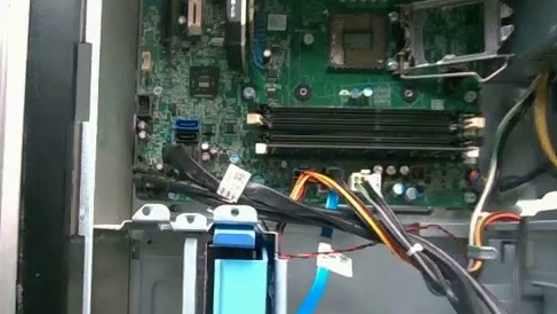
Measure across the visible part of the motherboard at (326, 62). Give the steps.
Physical span ≈ 23.9 cm
Opposite edges: (141, 53), (489, 71)
Span in pixels = √((489 - 141)² + (71 - 53)²) = 348 px
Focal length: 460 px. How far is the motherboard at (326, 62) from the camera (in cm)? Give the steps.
Distance from the camera = focal length · physical span / span in pixels = 460 · 23.9 / 348 = 31.6 cm
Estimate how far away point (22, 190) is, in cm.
17.1
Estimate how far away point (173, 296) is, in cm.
33.8
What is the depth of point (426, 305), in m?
0.33
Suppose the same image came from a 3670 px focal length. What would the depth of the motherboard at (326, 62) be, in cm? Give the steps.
Distance from the camera = focal length · physical span / span in pixels = 3670 · 23.9 / 348 = 252.0 cm
